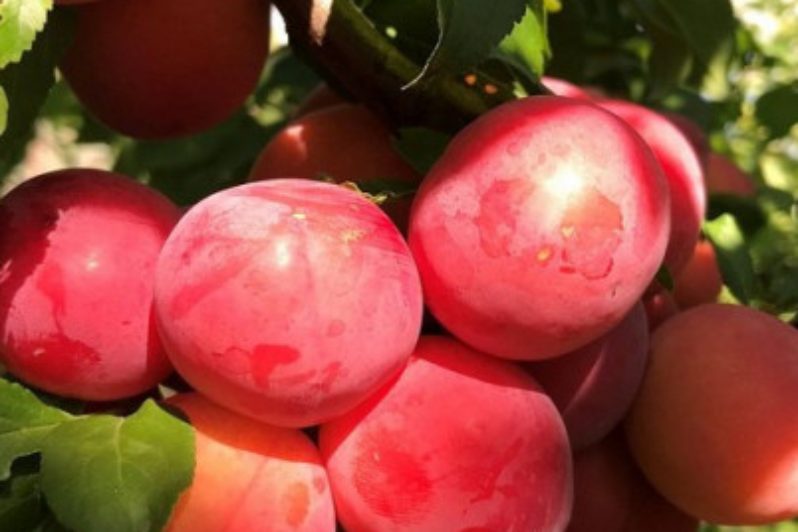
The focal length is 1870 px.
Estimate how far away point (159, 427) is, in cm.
31.8
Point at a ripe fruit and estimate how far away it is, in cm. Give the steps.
Pixel: (286, 298)
Edge pixels: (155, 286), (421, 312)
Span in the image = sqrt((421 - 155)^2 + (312 - 286)^2) = 267 px
Physical span: about 4.5 cm
Distance from the camera = focal length * physical span / span in the image = 1870 * 4.5 / 267 = 31.5 cm
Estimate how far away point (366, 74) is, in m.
0.366
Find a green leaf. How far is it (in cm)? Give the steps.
Pixel: (118, 473)
Edge pixels: (48, 501), (193, 443)
Span in the image = sqrt((193 - 48)^2 + (501 - 443)^2) = 156 px
Physical span: about 2.6 cm
Distance from the camera = focal length * physical span / span in the image = 1870 * 2.6 / 156 = 31.2 cm
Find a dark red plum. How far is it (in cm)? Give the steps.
Pixel: (74, 282)
Edge pixels: (68, 169), (82, 398)
Span in the image = sqrt((82 - 68)^2 + (398 - 169)^2) = 229 px
Physical span: about 4.1 cm
Distance from the camera = focal length * physical span / span in the image = 1870 * 4.1 / 229 = 33.5 cm
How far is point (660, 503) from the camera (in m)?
0.394
